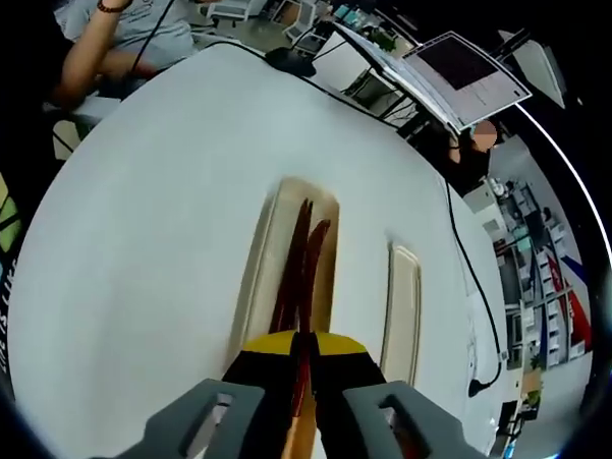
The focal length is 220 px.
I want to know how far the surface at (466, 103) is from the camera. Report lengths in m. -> About 0.313 metres.
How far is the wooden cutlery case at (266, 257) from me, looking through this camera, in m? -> The depth is 0.146 metres.
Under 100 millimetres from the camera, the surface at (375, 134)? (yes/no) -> no
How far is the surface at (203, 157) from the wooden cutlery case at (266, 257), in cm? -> 9.5 centimetres or so.
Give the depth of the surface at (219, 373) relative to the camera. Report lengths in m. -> Estimated at 0.097 metres.
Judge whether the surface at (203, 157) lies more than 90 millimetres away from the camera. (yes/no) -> yes
